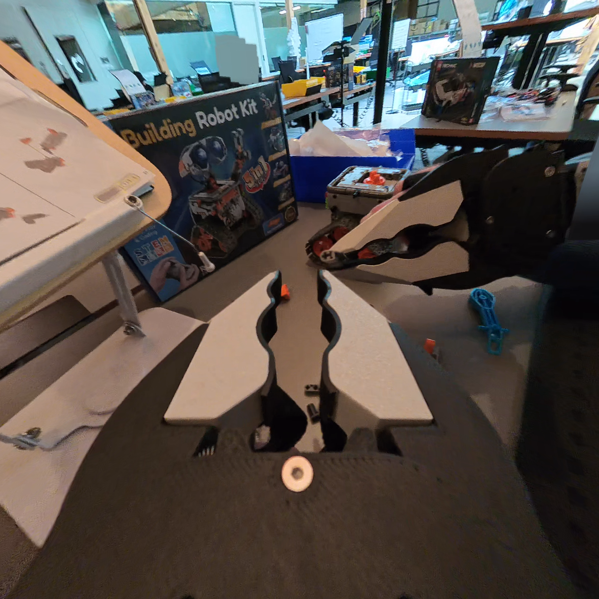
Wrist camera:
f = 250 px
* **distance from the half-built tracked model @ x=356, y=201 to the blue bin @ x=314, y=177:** 24 centimeters
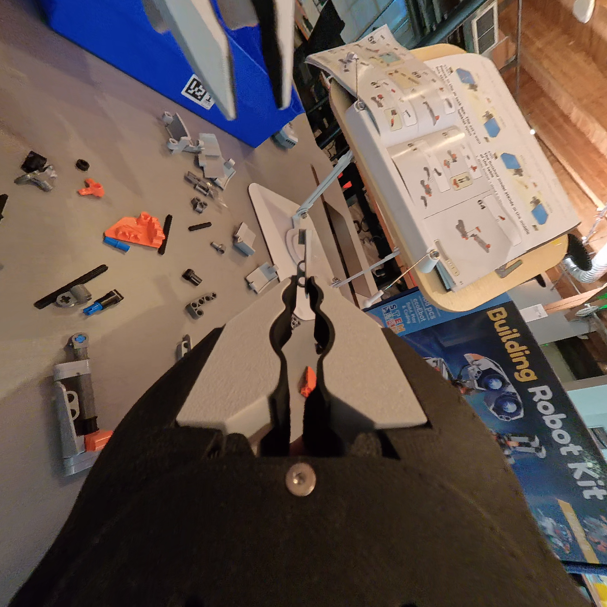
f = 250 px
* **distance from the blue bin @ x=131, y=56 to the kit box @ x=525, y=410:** 56 centimeters
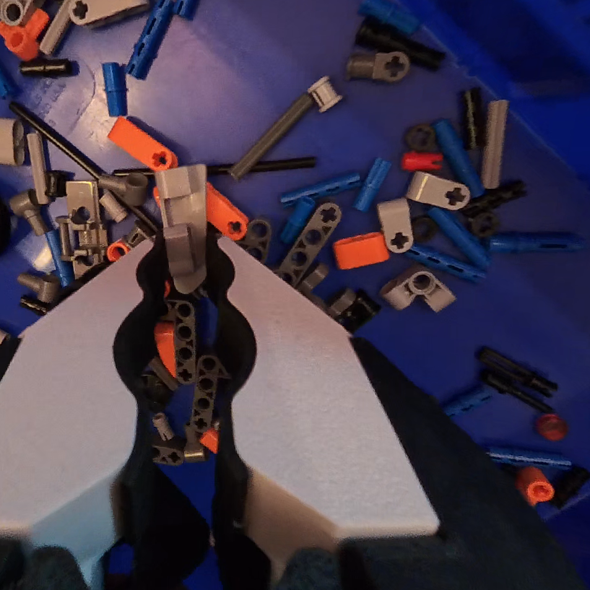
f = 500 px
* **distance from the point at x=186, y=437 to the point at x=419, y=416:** 13 centimeters
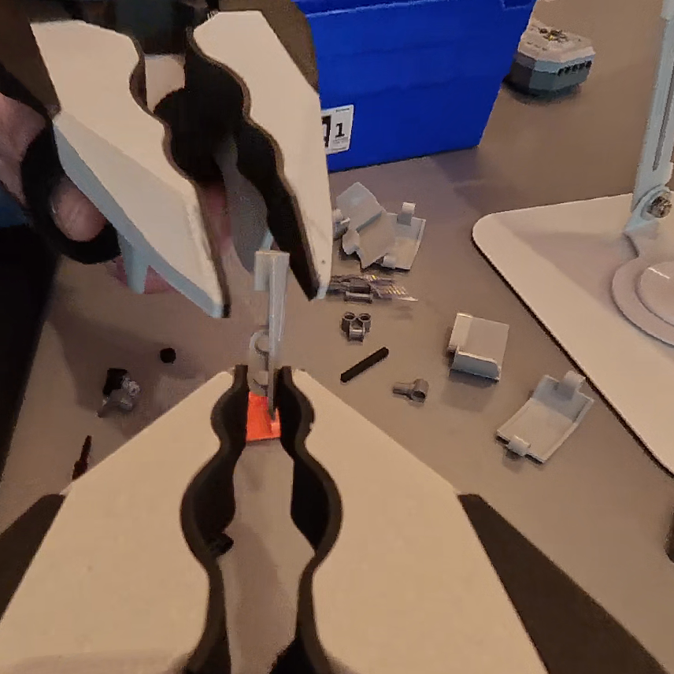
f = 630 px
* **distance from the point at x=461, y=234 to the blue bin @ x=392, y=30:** 12 centimeters
